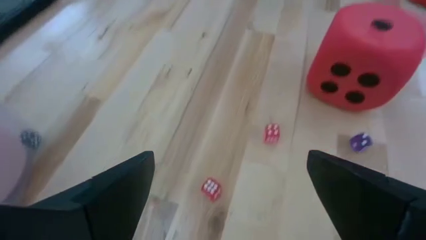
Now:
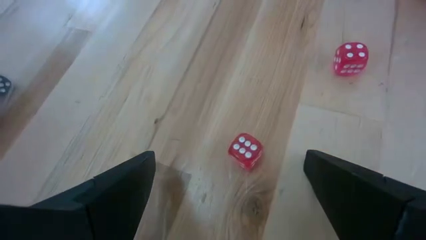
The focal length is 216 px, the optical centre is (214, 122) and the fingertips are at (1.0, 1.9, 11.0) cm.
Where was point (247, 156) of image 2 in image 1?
[212, 192]
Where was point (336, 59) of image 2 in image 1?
[263, 134]
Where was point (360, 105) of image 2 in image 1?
[276, 162]
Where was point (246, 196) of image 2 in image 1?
[211, 216]
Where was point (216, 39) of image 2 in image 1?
[194, 112]
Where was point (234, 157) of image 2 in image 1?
[204, 193]
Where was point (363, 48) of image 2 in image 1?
[277, 127]
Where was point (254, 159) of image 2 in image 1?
[216, 193]
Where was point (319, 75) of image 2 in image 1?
[255, 142]
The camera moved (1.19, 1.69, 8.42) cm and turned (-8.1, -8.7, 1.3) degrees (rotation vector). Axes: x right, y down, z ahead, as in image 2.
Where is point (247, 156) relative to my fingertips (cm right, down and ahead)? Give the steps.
Same point in image 1: (212, 192)
Lens distortion: small
With the camera's turn undone = (212, 192) rotated by (8.1, 8.7, -1.3) degrees = (246, 160)
Disparity in y = 160 − 156 = 4 px, too small to triangulate
Estimated depth ≈ 10.5 cm
Right of the camera = (x − centre x) × depth ÷ focal length = (247 − 214) × 10.5 ÷ 216 = 1.6 cm
Down from the camera = (y − centre y) × depth ÷ focal length = (156 − 122) × 10.5 ÷ 216 = 1.7 cm
From the fingertips = (right, down, depth) − fingertips = (1.6, 1.7, 10.5) − (1.0, 1.9, 11.0) = (0.6, -0.2, -0.5) cm
Between the fingers? yes
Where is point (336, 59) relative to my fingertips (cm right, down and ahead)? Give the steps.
Same point in image 1: (263, 134)
Lens distortion: small
With the camera's turn undone = (263, 134) rotated by (8.1, 8.7, -1.3) degrees = (299, 102)
Disparity in y = 102 − 59 = 43 px
Pixels from centre = 102 − 122 = -20 px
Depth = (focal length × move down − pixels from centre × move ahead) ÷ disparity = (216 × 1.69 − (-20) × 8.42) ÷ 43 = (365.04 − (-168.4)) ÷ 43 = 533.44 ÷ 43 = 12.4 cm
Right of the camera = (x − centre x) × depth ÷ focal length = (336 − 214) × 12.4 ÷ 216 = 7.0 cm
Down from the camera = (y − centre y) × depth ÷ focal length = (59 − 122) × 12.4 ÷ 216 = -3.6 cm
From the fingertips = (right, down, depth) − fingertips = (7.0, -3.6, 12.4) − (1.0, 1.9, 11.0) = (6.0, -5.5, 1.4) cm
Between the fingers? no
